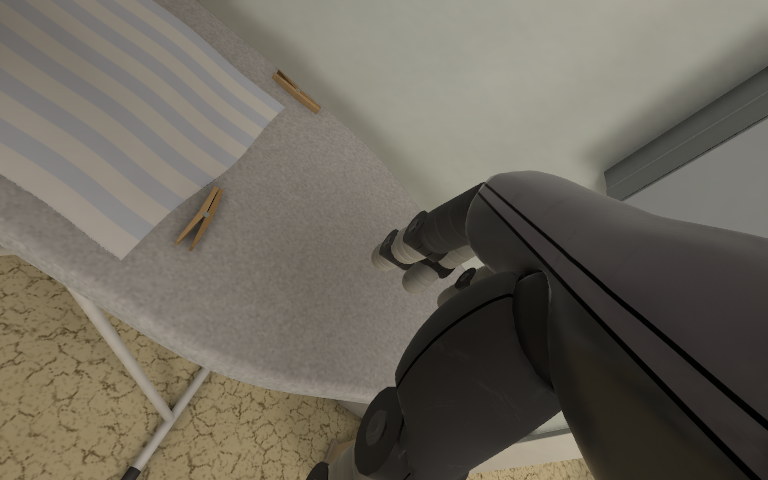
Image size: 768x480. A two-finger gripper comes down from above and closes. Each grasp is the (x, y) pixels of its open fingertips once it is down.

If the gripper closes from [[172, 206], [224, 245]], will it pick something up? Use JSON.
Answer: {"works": true}

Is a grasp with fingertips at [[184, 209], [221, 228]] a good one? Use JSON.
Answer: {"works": true}

